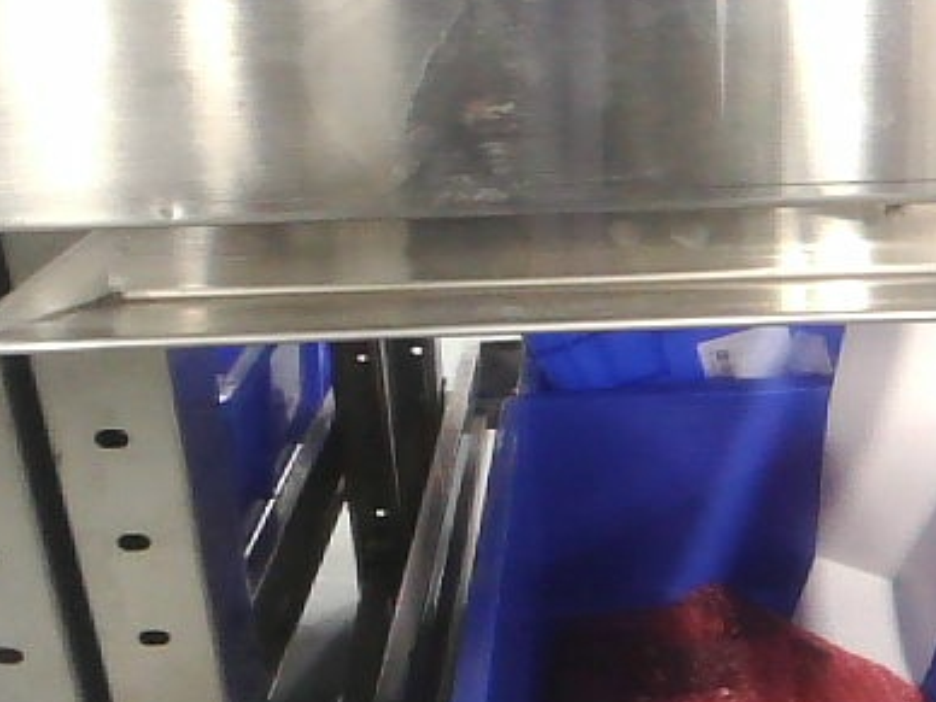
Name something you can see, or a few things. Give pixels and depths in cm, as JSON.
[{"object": "blue bin with red bag", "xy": [589, 495], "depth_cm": 90.7}, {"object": "perforated steel shelf post", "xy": [61, 524], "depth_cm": 46.0}]
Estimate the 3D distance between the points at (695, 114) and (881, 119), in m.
0.043
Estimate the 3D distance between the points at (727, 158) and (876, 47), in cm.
4.3
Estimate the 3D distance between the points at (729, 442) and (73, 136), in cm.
68.7
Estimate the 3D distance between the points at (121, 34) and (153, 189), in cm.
3.6
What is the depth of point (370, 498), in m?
1.283
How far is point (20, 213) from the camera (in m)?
0.275
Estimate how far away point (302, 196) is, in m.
0.276
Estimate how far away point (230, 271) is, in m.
0.312
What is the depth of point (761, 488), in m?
0.904
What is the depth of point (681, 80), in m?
0.274
